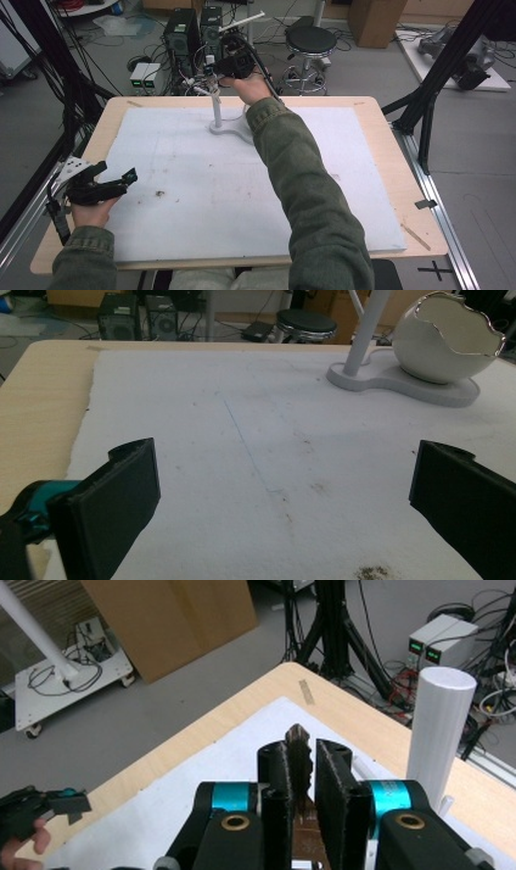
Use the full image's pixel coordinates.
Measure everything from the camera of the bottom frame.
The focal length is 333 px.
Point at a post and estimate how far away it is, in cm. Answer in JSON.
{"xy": [437, 727], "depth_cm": 13.2}
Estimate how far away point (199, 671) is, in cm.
184.5
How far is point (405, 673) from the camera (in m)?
1.398
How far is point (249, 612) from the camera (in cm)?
192.0
